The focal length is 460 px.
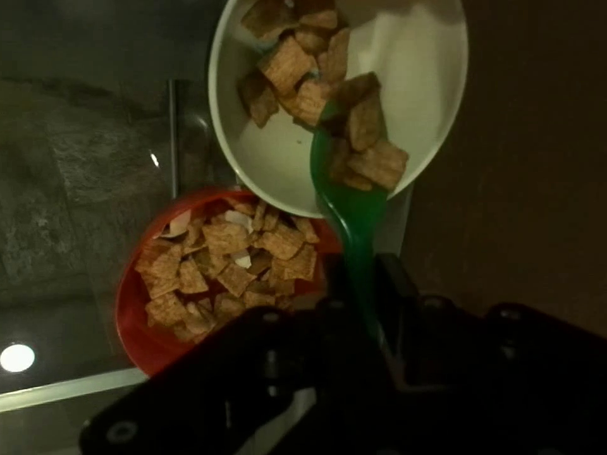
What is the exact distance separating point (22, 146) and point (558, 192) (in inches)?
37.16

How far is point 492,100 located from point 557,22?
0.180 feet

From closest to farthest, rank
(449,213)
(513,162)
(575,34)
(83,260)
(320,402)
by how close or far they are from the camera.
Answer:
1. (320,402)
2. (575,34)
3. (513,162)
4. (449,213)
5. (83,260)

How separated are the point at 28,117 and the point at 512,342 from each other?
98.1 centimetres

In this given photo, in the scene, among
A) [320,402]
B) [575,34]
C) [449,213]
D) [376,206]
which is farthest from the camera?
[449,213]

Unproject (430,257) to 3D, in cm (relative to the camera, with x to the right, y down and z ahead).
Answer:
(10.2, 2.4, 37.8)

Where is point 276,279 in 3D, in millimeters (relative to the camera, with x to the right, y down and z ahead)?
(-15, 29, 257)

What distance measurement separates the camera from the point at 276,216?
0.777 ft

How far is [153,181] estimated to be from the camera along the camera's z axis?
102.2 cm

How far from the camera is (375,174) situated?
17.1 centimetres

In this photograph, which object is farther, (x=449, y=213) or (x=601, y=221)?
(x=449, y=213)

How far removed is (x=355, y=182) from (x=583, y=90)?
14.0cm

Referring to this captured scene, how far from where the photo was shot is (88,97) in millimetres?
897

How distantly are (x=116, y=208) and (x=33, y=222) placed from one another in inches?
6.73

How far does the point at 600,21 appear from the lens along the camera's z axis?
218 mm

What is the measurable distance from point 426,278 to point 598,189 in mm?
169

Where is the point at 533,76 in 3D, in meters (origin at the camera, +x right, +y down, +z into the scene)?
(0.122, -0.080, 0.254)

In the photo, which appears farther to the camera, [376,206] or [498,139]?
[498,139]

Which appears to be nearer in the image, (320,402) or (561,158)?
(320,402)

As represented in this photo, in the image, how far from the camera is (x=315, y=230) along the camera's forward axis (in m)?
0.246

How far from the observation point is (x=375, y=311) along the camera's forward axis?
0.525 ft

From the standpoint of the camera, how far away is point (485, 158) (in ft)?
0.980

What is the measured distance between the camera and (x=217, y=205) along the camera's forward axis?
22.5 centimetres
